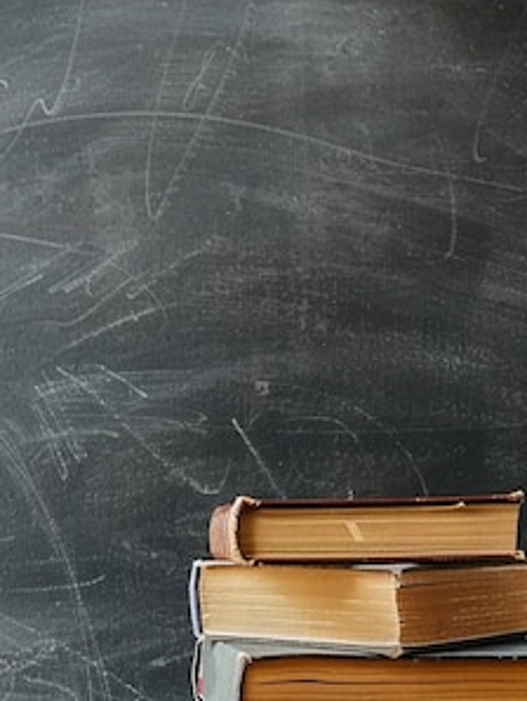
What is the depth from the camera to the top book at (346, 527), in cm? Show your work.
Opposite edges: (208, 531), (520, 525)
Real size parallel to the image plane ≈ 28.2 cm
Size in the image = √((520 - 208)² + (531 - 525)²) = 312 px
Focal length ≈ 1830 px
Distance from the camera = focal length × real size / size in the image = 1830 × 28.2 / 312 = 165.4 cm
